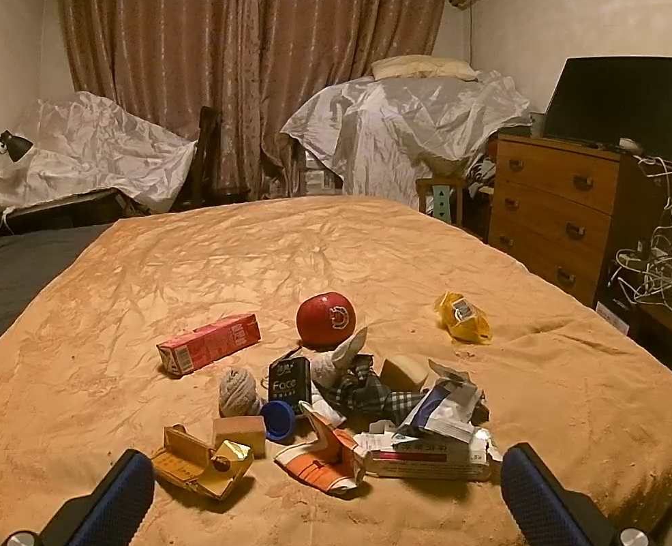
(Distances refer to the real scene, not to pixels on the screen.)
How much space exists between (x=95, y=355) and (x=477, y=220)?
1968 mm

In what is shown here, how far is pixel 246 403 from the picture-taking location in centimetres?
36.2

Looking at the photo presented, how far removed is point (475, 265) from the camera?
2.656 ft

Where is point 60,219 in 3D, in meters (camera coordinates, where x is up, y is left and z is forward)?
(0.256, 1.090, 1.405)

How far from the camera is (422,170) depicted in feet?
6.943

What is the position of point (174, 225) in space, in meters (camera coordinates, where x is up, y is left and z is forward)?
(0.157, 0.487, 1.203)

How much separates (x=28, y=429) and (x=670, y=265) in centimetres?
158.1

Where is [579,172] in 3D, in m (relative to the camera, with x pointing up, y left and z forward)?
(0.399, -0.882, 1.316)

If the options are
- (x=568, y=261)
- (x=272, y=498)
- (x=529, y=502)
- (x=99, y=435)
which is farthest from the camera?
(x=568, y=261)

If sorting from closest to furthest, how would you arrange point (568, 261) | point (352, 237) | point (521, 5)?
1. point (352, 237)
2. point (568, 261)
3. point (521, 5)

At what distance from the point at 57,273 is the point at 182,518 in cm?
84.4

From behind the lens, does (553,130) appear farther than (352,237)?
Yes

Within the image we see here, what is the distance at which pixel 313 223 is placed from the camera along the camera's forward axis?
114.7 cm

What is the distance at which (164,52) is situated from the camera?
2.153m

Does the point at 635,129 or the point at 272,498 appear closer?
the point at 272,498

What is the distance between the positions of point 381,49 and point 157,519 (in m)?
2.894

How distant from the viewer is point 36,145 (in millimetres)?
1644

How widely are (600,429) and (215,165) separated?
239.6 centimetres

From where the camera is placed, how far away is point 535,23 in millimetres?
1927

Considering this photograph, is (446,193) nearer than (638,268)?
No

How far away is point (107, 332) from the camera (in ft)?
1.805

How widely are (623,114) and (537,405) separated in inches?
62.79

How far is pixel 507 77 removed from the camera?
2.187 meters
